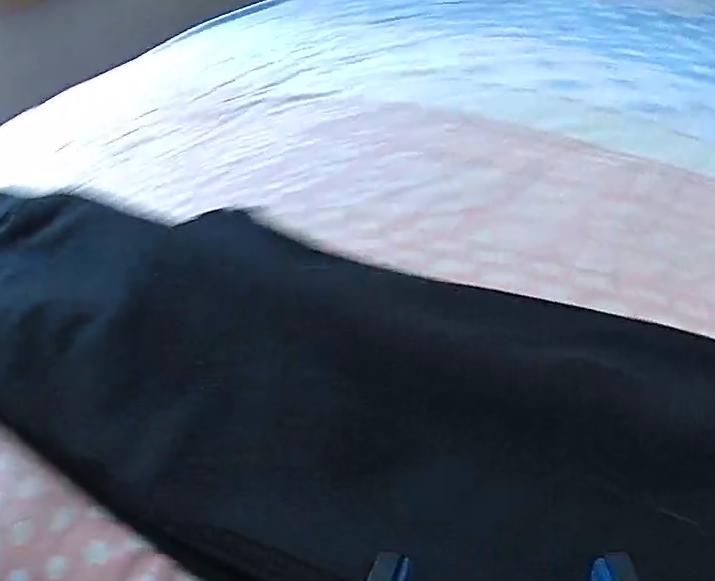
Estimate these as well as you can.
The spot at pixel x=90, y=67 or the spot at pixel x=508, y=303: which one is farther away from the camera? The spot at pixel x=90, y=67.
How much distance lies between the spot at pixel x=610, y=144 and the spot at pixel x=524, y=188, point to point? ~9.9 cm.
Distance, the spot at pixel x=344, y=546 to the spot at pixel x=338, y=371? ~7.0 cm.
Find the distance between the spot at pixel x=38, y=311 and the camera. ~28.9 cm.
What depth would a depth sensor at the camera report for the spot at pixel x=524, y=188? ~35.8 cm.
